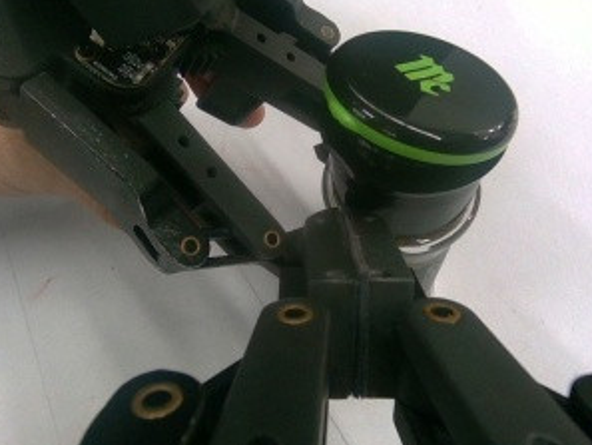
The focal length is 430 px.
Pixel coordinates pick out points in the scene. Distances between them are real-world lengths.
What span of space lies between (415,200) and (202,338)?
120 millimetres

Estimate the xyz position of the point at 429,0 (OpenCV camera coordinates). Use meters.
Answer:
(0.086, -0.143, 0.276)

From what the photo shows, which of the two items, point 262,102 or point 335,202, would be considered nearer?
point 335,202

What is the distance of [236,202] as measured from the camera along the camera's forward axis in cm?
11.2

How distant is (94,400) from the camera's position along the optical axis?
0.17m

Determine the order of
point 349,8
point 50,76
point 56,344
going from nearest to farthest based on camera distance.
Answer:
point 50,76 < point 56,344 < point 349,8

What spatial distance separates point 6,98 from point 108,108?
20mm

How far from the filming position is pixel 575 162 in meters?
0.20

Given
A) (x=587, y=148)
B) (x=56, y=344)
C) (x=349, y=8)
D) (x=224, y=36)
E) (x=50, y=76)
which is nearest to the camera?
(x=50, y=76)

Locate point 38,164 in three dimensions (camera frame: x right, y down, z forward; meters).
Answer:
(-0.077, -0.017, 0.130)

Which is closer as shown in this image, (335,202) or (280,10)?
(335,202)

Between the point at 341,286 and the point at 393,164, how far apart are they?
0.092ft

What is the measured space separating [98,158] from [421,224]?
0.244ft

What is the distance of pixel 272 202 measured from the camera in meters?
0.21

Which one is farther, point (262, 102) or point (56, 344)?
point (56, 344)

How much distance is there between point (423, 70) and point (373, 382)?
0.210 feet

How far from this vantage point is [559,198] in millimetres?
197

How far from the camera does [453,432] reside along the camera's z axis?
5.2 centimetres

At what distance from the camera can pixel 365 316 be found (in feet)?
0.24

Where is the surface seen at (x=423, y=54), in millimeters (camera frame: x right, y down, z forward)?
(28, -37, 96)

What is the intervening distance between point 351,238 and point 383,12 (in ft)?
0.78

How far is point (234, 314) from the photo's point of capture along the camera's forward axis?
0.602 ft

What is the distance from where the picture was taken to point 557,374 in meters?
0.16
